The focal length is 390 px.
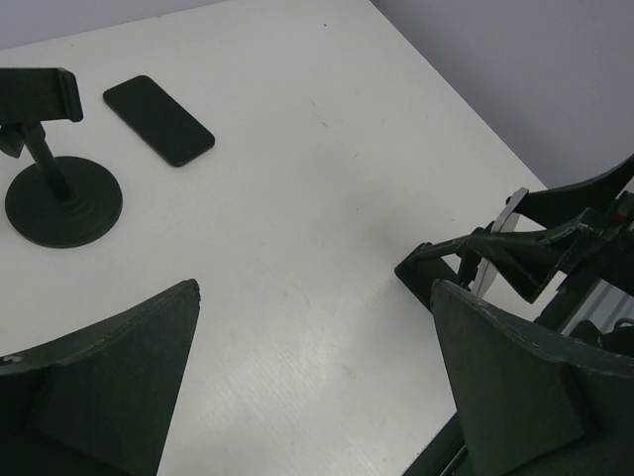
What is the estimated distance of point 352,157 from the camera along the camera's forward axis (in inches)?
22.84

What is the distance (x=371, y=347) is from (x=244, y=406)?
0.16 meters

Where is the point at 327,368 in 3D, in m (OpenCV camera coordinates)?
(0.009, 0.141, 0.441)

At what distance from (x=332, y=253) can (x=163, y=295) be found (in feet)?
1.26

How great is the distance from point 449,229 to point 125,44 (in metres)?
0.54

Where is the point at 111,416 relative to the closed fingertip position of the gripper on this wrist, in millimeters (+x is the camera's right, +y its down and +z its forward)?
(-46, 23, -61)

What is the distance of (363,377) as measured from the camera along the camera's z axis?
449 millimetres

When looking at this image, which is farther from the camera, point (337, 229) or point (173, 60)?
point (173, 60)

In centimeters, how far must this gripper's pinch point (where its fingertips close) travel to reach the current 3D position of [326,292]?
33.2

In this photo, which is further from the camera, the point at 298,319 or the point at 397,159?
the point at 397,159

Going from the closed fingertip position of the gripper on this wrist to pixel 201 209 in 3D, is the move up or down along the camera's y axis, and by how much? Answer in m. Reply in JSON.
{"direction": "up", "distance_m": 0.059}

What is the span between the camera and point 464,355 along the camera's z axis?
0.12 metres

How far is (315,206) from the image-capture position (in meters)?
0.53

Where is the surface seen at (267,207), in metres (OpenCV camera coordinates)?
(-0.066, -0.047, 0.504)

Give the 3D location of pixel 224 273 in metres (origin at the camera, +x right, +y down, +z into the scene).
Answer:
(-0.110, 0.034, 0.452)

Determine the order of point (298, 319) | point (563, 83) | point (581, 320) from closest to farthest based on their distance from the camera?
point (298, 319) < point (581, 320) < point (563, 83)

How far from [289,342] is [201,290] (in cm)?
11.6

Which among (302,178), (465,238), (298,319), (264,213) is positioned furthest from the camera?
(302,178)

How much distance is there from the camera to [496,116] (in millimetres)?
735

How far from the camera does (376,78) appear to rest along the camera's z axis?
0.67 m

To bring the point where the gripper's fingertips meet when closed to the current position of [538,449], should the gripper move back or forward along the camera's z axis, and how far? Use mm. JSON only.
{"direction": "back", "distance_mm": 71}

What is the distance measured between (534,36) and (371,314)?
0.53 metres

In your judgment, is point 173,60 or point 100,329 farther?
point 173,60

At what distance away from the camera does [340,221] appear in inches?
20.76

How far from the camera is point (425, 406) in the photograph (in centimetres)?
45.6

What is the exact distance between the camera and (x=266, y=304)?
451 mm

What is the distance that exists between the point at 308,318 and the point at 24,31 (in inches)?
20.00
